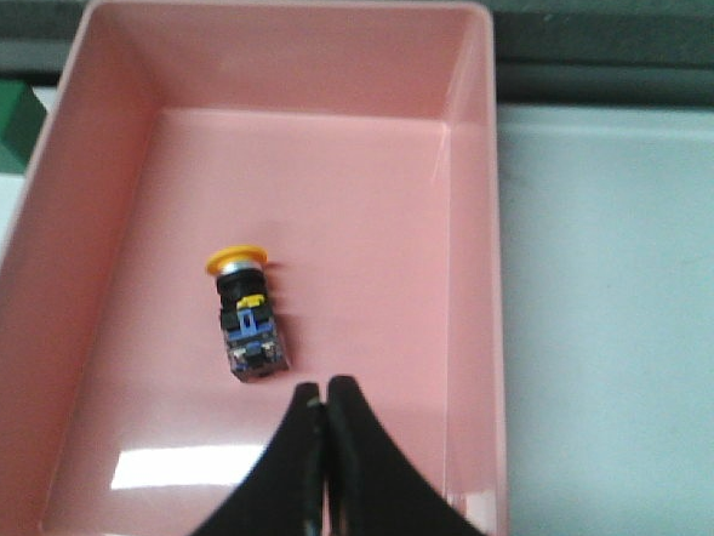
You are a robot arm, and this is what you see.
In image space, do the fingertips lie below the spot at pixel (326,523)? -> No.
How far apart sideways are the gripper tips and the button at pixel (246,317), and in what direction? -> Left: 4.5 cm.
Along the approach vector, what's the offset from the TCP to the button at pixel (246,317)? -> 20.3 cm.
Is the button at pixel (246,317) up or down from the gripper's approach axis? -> Down.
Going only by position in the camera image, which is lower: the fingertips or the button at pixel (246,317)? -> The fingertips.
